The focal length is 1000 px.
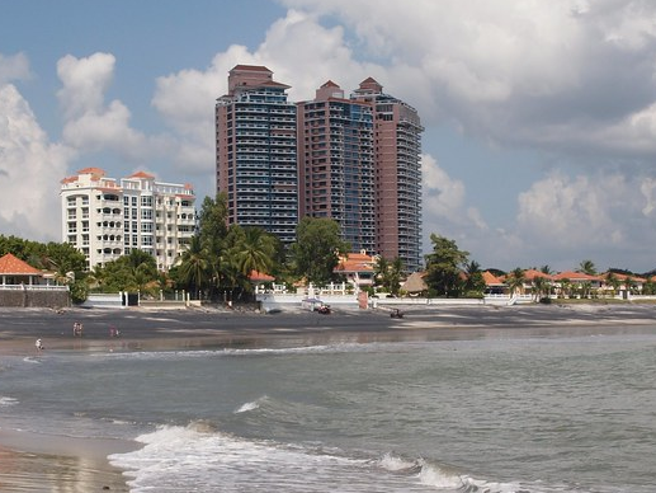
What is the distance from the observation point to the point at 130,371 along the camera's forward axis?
34617 mm

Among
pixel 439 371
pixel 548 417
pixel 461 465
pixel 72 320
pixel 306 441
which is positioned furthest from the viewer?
pixel 72 320

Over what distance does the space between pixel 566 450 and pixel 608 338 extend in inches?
1952

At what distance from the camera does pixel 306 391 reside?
28286mm

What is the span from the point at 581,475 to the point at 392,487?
310 cm

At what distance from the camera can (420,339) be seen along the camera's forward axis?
60354mm

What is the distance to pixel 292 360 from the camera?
137 feet

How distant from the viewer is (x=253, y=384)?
3041 centimetres

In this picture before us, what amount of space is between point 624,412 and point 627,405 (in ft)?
4.86

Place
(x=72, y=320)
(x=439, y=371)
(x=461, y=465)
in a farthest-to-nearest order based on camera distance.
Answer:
(x=72, y=320) > (x=439, y=371) > (x=461, y=465)

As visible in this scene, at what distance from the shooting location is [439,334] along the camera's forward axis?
67.4 meters

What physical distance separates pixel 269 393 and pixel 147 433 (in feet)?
29.0

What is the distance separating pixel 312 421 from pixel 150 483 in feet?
30.3

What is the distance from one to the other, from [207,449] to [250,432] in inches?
113

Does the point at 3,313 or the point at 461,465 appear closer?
the point at 461,465

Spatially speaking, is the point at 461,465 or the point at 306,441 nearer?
the point at 461,465

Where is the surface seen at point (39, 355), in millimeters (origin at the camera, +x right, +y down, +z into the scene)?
(-12390, 4678, 43232)

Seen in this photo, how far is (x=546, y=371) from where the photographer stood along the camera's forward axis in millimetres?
35576

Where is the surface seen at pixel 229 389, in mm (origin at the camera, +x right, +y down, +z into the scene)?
(-2832, 4101, 28706)

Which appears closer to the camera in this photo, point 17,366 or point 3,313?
point 17,366

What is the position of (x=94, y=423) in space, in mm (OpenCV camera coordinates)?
(-4747, 3606, 20425)

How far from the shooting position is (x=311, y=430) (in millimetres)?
20401

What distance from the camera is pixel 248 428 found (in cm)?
2022
